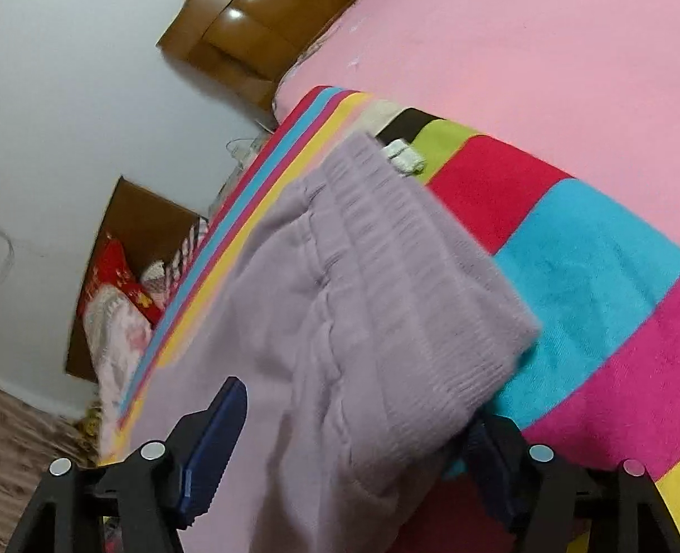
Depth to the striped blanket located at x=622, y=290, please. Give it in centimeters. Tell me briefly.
About 8.6 centimetres from the camera.
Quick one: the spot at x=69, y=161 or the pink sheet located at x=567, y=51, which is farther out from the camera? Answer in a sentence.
That would be the spot at x=69, y=161.
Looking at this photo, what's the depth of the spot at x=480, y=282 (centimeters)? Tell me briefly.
Approximately 10.3 centimetres.
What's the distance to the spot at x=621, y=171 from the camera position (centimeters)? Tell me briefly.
Estimated at 15.4 centimetres.
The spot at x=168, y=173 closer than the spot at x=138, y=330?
no
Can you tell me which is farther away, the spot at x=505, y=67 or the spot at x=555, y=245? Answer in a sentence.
That's the spot at x=505, y=67.
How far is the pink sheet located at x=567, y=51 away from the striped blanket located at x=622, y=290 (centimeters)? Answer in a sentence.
That's roughly 28.7 centimetres.
